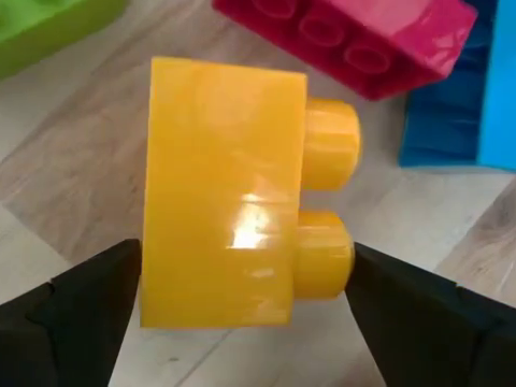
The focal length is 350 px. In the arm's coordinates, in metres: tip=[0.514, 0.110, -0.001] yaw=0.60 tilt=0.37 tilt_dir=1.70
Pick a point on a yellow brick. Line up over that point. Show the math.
Yellow brick: at (235, 194)
Spot straight below the gripper: (243, 253)
Gap right in the picture ≈ -0.009 m
Gap up in the picture ≈ 0.019 m
Picture right, in the arm's axes = (cos(yaw), sin(yaw)) = (cos(0.60), sin(0.60)) = (0.825, 0.565)
Picture up, in the arm's axes = (-sin(yaw), cos(yaw)) = (-0.565, 0.825)
Move = gap right × picture right + gap up × picture up = -0.009 × (0.825, 0.565) + 0.019 × (-0.565, 0.825) = (-0.018, 0.011) m
Goal = tip + move = (0.514, 0.110) + (-0.018, 0.011) = (0.496, 0.121) m
Distance to move = √((-0.018)² + 0.011²) = 0.021 m
Lined up before the move (within 0.02 m)? 0.021 ≥ 0.02, so no
